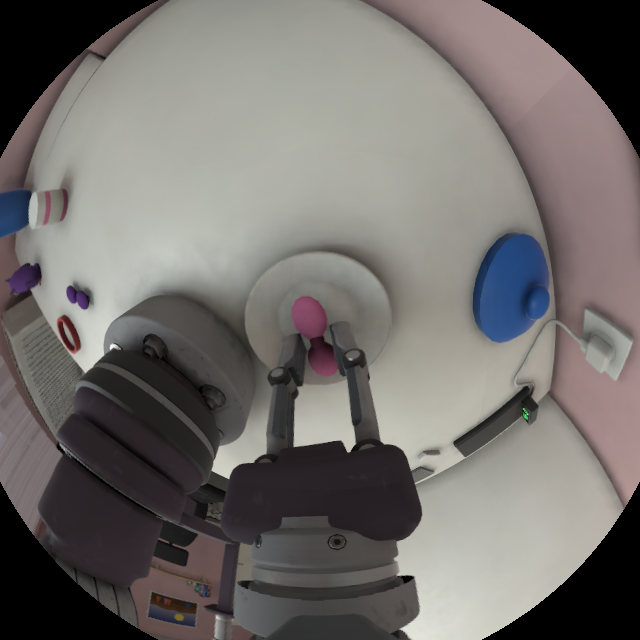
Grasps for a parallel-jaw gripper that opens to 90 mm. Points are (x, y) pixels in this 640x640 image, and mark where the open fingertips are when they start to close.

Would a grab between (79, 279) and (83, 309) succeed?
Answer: Yes

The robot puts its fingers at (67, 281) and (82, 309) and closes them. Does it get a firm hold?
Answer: Yes

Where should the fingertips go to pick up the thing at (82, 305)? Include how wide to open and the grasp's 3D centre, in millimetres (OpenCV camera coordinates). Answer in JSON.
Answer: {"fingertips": [[82, 271], [88, 320]], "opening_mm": 70, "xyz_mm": [-295, -29, 153]}

